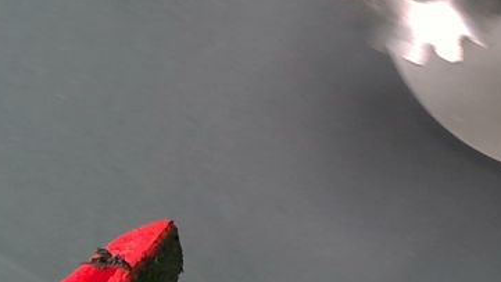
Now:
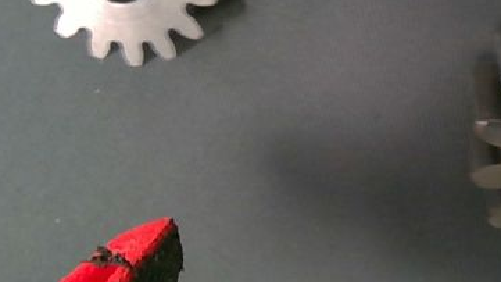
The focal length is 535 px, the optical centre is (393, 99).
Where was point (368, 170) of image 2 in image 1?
[290, 33]
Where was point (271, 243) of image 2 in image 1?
[223, 103]
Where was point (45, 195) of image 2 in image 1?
[48, 73]
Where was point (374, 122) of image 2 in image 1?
out of view
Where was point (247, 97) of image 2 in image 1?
out of view
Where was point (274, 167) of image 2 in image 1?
[219, 35]
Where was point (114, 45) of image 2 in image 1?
out of view
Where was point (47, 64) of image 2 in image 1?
out of view
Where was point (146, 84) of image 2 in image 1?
out of view
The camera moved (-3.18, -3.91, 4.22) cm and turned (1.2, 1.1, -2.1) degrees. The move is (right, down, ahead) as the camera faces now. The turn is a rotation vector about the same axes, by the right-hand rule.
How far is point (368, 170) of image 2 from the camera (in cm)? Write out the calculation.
In image 1: (290, 33)
Lens distortion: small
Without the rotation = (290, 33) rotated by (-1.2, -1.1, 2.1) degrees = (282, 40)
Shift in y = 40 − 170 = -130 px
Pixels from centre = 40 − 99 = -59 px
Depth = (focal length × move down − pixels from centre × move ahead) ÷ shift = (535 × (-3.91) − (-59) × 4.22) ÷ (-130) = (-2091.85 − (-248.98)) ÷ (-130) = -1842.87 ÷ (-130) = 14.2 cm
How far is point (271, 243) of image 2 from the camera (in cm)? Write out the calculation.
In image 1: (223, 103)
Lens distortion: small
Without the rotation = (223, 103) rotated by (-1.2, -1.1, 2.1) degrees = (211, 108)
Shift in y = 108 − 243 = -135 px
Pixels from centre = 108 − 99 = 9 px
Depth = (focal length × move down − pixels from centre × move ahead) ÷ shift = (535 × (-3.91) − 9 × 4.22) ÷ (-135) = (-2091.85 − 37.98) ÷ (-135) = -2129.83 ÷ (-135) = 15.8 cm
